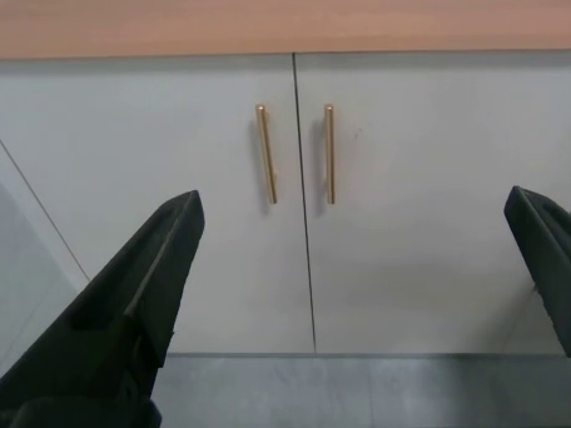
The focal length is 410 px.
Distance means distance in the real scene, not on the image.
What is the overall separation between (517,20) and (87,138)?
0.571 metres

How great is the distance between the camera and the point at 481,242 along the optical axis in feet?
2.131

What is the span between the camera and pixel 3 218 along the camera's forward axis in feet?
2.154

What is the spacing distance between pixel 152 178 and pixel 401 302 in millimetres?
500

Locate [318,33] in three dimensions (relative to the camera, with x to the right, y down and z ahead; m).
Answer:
(0.038, -0.201, 0.457)

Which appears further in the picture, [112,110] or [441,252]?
[441,252]

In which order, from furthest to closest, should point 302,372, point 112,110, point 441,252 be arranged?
point 302,372 → point 441,252 → point 112,110

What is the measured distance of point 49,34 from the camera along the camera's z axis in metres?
0.512

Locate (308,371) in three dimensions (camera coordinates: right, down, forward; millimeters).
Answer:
(60, 397, 1025)

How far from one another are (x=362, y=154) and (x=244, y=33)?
21.2 cm

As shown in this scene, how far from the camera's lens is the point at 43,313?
2.434 ft

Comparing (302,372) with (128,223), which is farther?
(302,372)

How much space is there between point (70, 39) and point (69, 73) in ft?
0.131

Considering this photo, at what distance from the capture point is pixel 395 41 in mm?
441

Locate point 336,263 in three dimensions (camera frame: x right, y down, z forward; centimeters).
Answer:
(9.0, 8.7, 71.3)

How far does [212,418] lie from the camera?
965 mm

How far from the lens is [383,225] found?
2.109 feet

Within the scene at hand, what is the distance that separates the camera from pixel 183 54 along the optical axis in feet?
1.571

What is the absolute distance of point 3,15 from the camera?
0.599 metres

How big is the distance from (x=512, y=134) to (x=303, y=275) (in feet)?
1.351

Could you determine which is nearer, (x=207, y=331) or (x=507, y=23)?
(x=507, y=23)

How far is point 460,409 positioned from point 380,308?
1.184 feet

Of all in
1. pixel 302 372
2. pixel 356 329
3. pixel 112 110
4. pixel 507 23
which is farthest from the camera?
pixel 302 372
